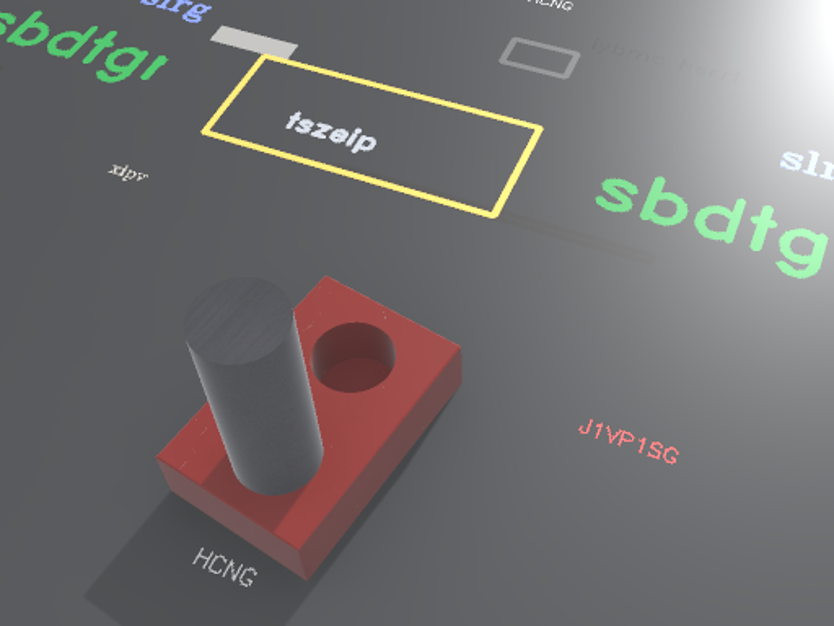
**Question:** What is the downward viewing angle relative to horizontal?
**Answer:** 52°

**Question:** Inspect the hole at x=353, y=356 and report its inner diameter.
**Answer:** 3 centimeters

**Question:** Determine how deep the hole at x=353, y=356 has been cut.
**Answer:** 2 centimeters

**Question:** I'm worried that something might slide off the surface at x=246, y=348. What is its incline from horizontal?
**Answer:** 0°

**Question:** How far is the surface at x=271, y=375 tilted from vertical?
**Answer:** 0°

